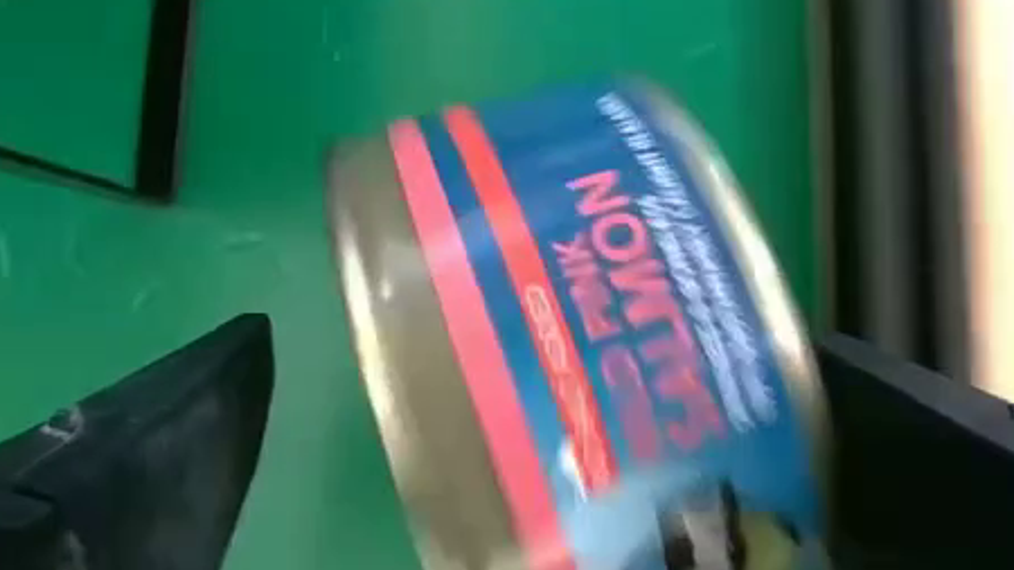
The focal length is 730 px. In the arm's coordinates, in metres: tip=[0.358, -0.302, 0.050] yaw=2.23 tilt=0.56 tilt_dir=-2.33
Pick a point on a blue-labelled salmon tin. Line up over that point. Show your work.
Blue-labelled salmon tin: at (580, 388)
Spot straight below the gripper: (536, 358)
Gap right in the picture ≈ 0.005 m
Gap up in the picture ≈ -0.004 m
Picture right, in the arm's axes = (cos(yaw), sin(yaw)) = (cos(2.23), sin(2.23)) = (-0.612, 0.790)
Picture up, in the arm's axes = (-sin(yaw), cos(yaw)) = (-0.790, -0.612)
Move = gap right × picture right + gap up × picture up = 0.005 × (-0.612, 0.790) + (-0.004) × (-0.790, -0.612) = (0.000, 0.006) m
New position = tip + move = (0.358, -0.302) + (0.000, 0.006) = (0.358, -0.296) m
Length of the move = √(0.000² + 0.006²) = 0.006 m
Lined up before moving (within 0.02 m)? 0.006 < 0.02, so yes
